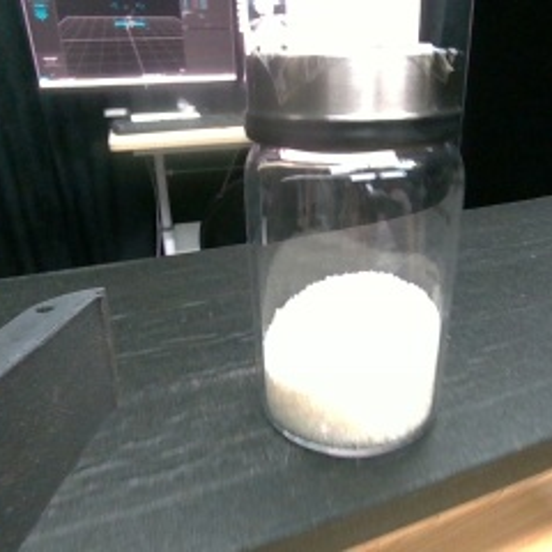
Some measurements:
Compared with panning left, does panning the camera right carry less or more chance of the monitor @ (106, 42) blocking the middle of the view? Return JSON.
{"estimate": "less"}
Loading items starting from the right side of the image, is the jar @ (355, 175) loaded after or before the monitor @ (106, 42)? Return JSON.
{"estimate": "before"}
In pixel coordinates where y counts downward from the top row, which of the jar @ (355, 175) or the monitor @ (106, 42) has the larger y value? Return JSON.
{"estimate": "the jar"}
